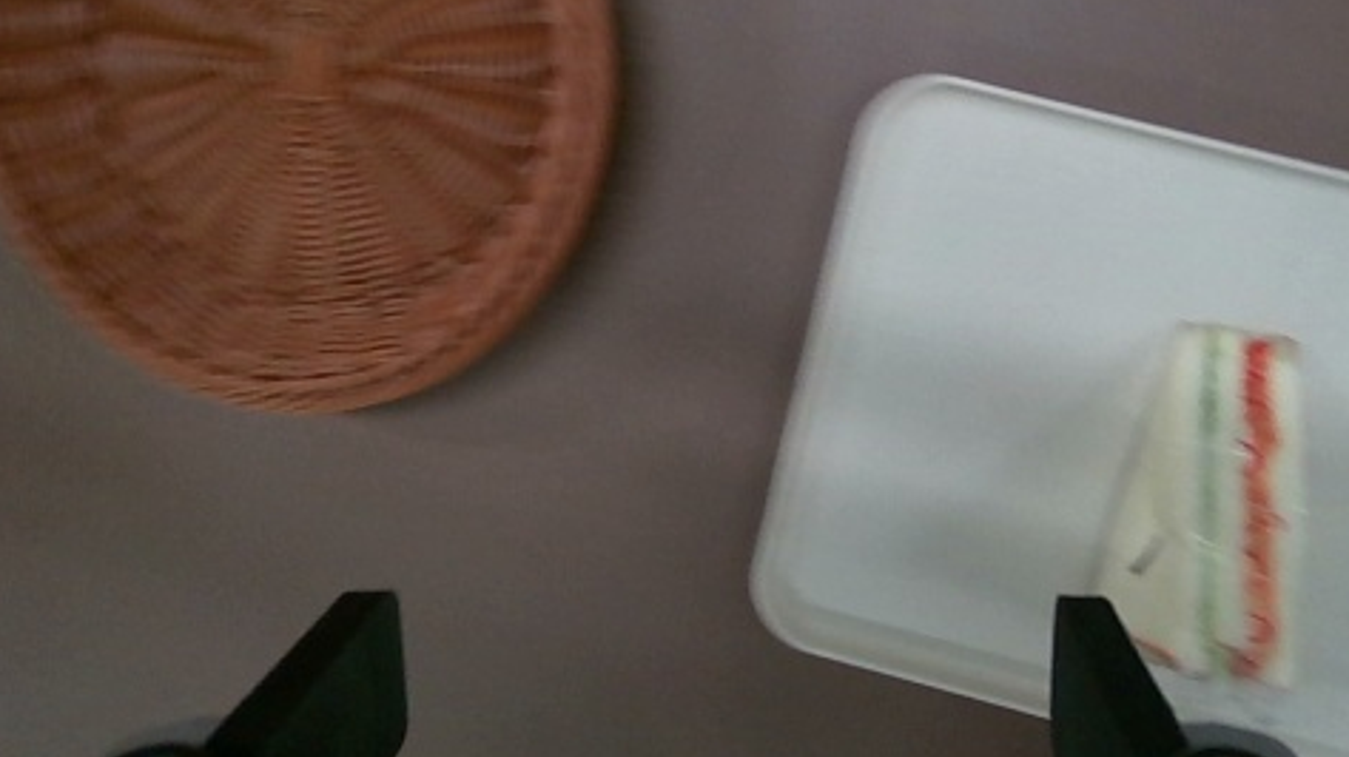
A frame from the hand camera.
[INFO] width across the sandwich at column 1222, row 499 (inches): 3.1
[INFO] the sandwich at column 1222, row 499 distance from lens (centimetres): 45.6
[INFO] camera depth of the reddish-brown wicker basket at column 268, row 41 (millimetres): 491
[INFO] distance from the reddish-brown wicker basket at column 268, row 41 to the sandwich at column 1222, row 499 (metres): 0.458
